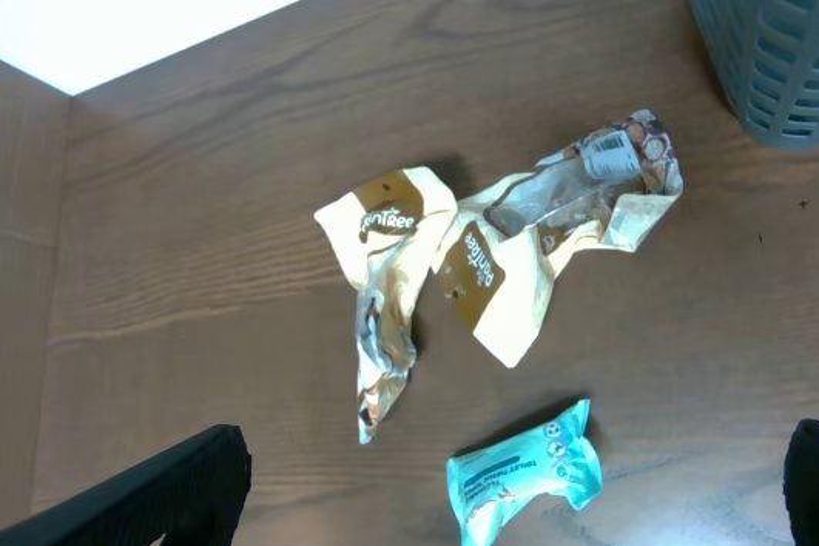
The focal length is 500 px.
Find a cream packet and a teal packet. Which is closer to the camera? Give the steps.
Cream packet: at (589, 202), depth ~ 37.4 cm
Teal packet: at (545, 461), depth ~ 33.9 cm
Comparison: 33.9 < 37.4
Answer: teal packet
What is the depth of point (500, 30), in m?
0.480
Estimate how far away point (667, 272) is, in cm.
38.3
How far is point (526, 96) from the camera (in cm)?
45.5
